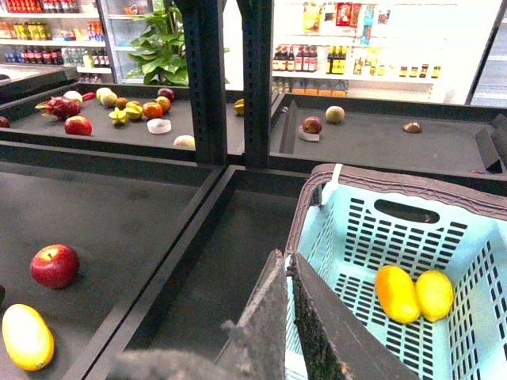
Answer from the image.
For my lab report, what is the width of the red apple? Roughly is fine.
roughly 8cm
Of the two, the yellow fruit and the red apple, which is closest to the camera?
the yellow fruit
Give the depth of the mango relative to the camera. Roughly is fine.
roughly 54cm
